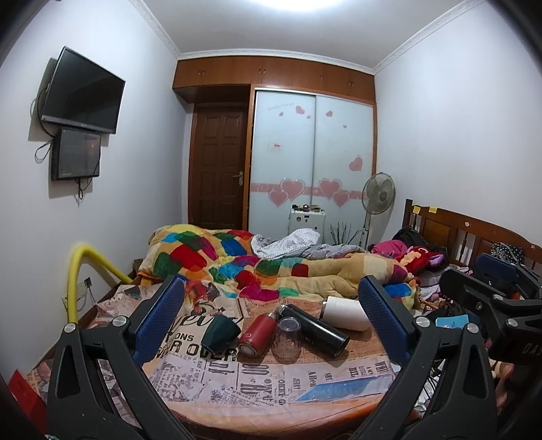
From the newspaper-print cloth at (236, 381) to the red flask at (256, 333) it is 0.124 m.
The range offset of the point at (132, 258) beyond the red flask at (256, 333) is 1.200 m.
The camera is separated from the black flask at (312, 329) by 0.434 m.
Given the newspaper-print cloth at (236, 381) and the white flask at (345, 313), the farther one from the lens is the white flask.
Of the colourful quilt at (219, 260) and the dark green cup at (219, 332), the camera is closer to the dark green cup.
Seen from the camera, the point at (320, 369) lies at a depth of 0.364 m.
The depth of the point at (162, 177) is 2.210 m.
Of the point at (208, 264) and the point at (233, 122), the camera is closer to the point at (208, 264).
